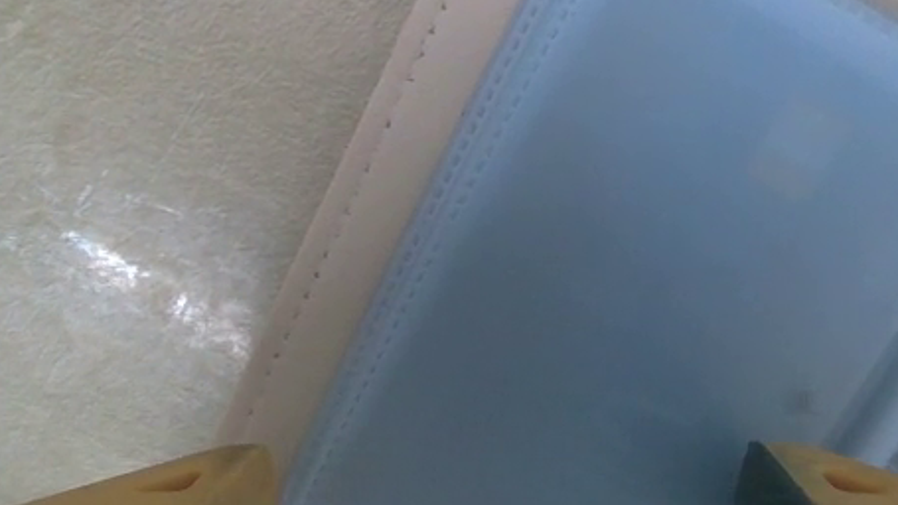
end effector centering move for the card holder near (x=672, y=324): 20mm right, then 16mm up
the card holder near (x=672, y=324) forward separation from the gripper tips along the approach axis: 11mm
